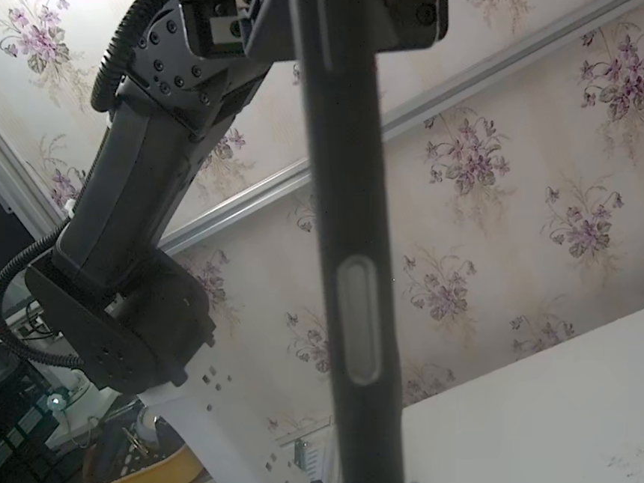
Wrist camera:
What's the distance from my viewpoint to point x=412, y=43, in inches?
7.8 inches.
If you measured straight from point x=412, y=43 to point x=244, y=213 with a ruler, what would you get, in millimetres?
554 millimetres.
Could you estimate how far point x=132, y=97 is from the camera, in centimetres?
31.9 centimetres.
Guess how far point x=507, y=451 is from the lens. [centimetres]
62.3 centimetres.
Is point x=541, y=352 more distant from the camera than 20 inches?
Yes.
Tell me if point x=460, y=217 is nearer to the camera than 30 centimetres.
No.
